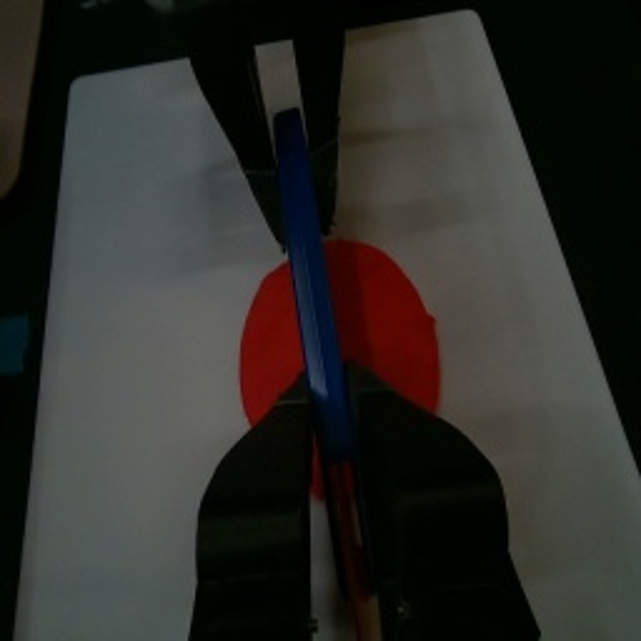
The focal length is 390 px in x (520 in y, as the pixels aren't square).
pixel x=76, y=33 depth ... 23.8 centimeters
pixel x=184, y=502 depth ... 16.1 centimeters
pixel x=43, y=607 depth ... 15.2 centimeters
